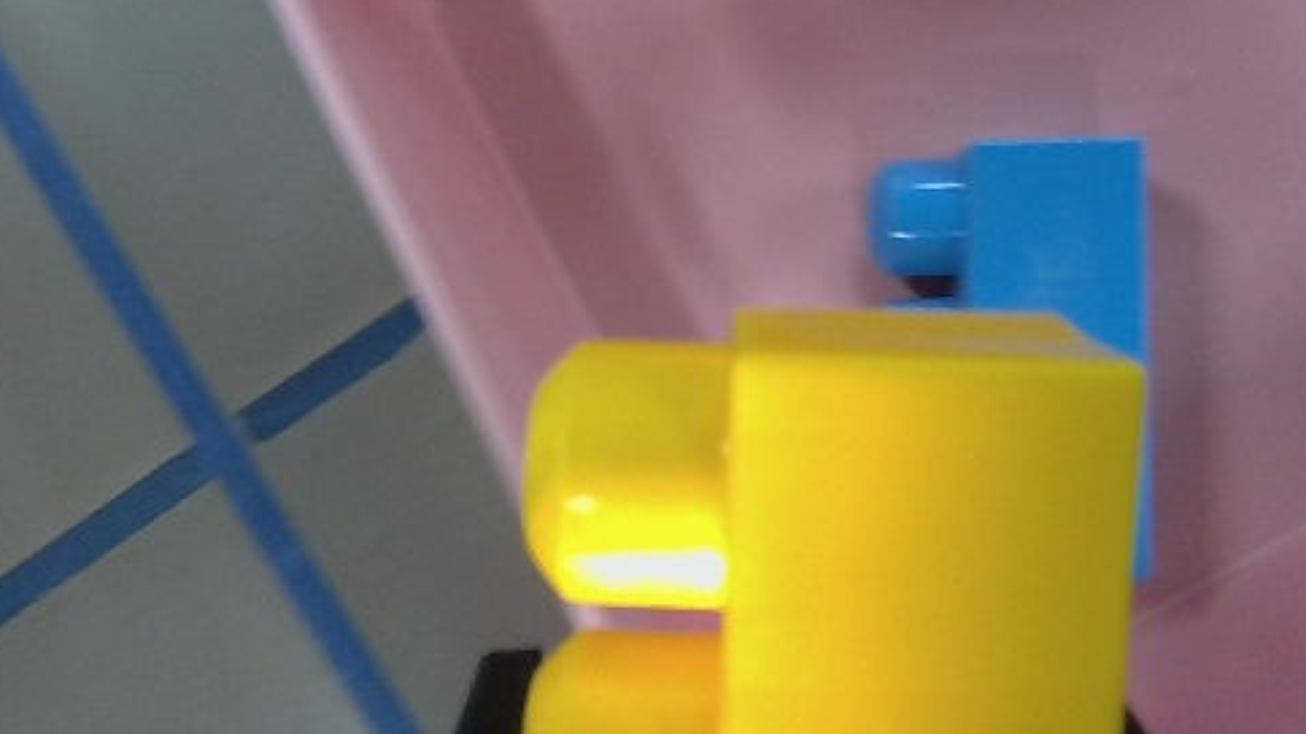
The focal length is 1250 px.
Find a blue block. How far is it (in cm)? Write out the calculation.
Position in the image: (1037, 228)
Endpoints: (875, 253), (1145, 253)
Apparent size = 1145 − 875 = 270 px
Real size ≈ 5.5 cm
Depth = focal length × real size / apparent size = 1250 × 5.5 / 270 = 25.5 cm
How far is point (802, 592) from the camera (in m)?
0.120
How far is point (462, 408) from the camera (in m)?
0.295
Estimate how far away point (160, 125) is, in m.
0.300
